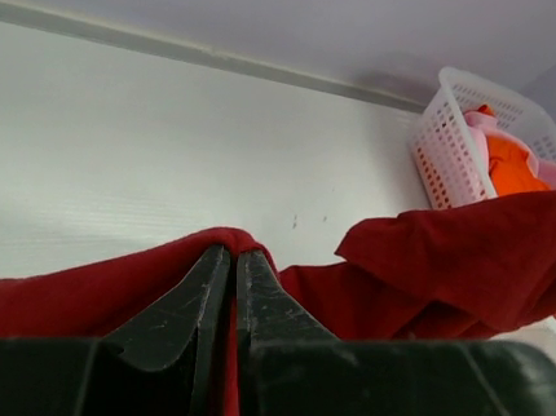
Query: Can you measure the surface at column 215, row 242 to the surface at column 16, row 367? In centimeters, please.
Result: It's about 11.2 centimeters.
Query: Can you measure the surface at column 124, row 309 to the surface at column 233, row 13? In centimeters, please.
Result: It's about 46.7 centimeters.
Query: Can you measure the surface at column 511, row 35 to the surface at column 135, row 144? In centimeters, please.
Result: It's about 56.7 centimeters.
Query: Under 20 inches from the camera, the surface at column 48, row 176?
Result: yes
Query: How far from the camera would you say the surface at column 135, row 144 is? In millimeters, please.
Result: About 443 millimeters from the camera.
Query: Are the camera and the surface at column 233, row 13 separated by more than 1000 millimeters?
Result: no
